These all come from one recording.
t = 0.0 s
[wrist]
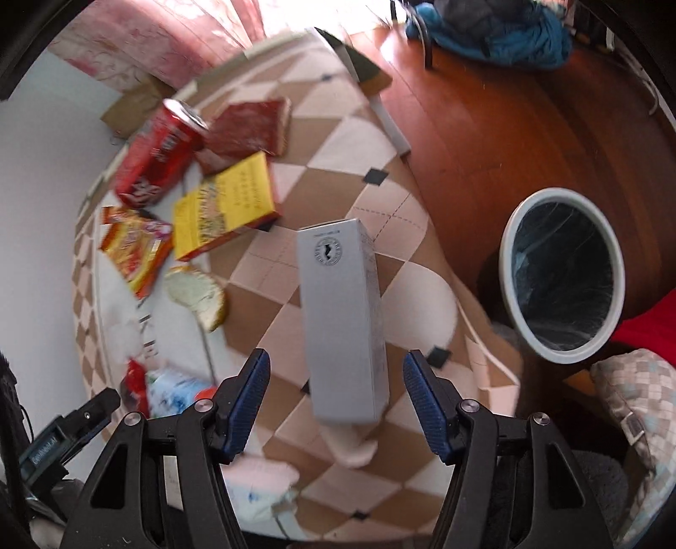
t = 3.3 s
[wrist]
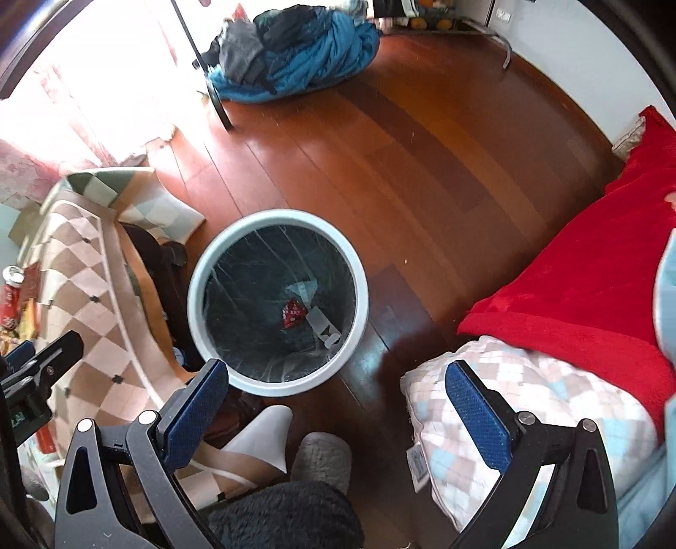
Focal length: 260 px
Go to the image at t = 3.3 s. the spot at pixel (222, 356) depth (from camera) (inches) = 12.7
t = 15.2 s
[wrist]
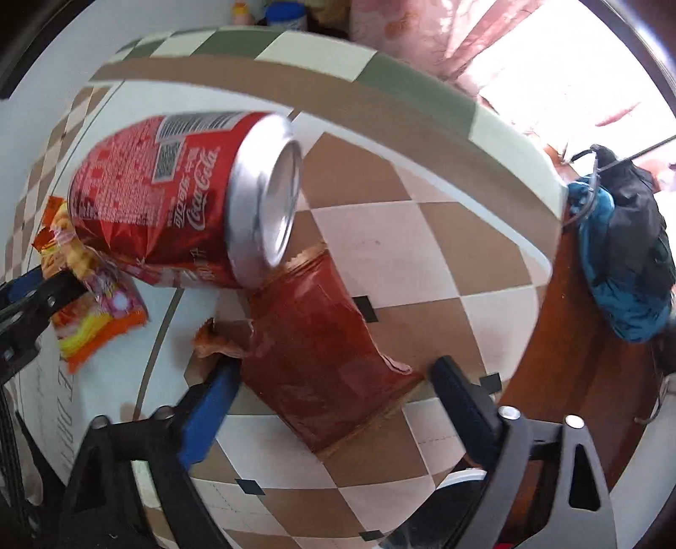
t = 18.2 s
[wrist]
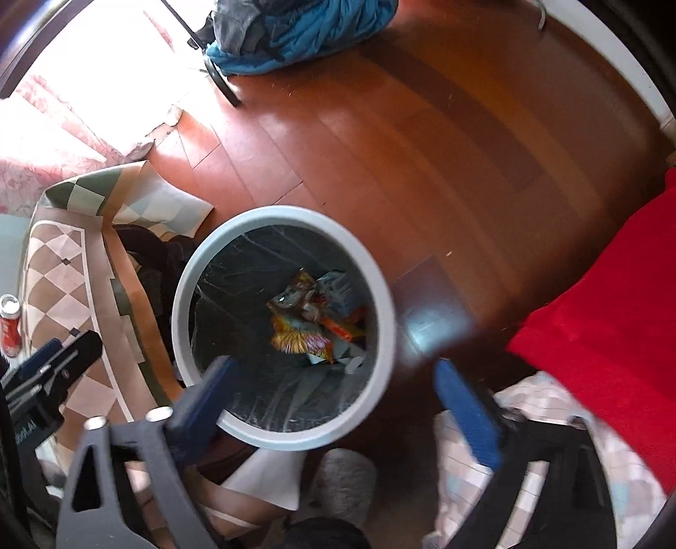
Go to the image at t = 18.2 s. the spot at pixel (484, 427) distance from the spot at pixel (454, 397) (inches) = 0.9
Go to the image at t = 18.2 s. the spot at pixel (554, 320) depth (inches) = 10.0
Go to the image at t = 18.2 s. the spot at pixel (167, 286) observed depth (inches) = 20.5
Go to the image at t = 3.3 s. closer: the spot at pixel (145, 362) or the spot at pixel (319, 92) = spot at pixel (145, 362)
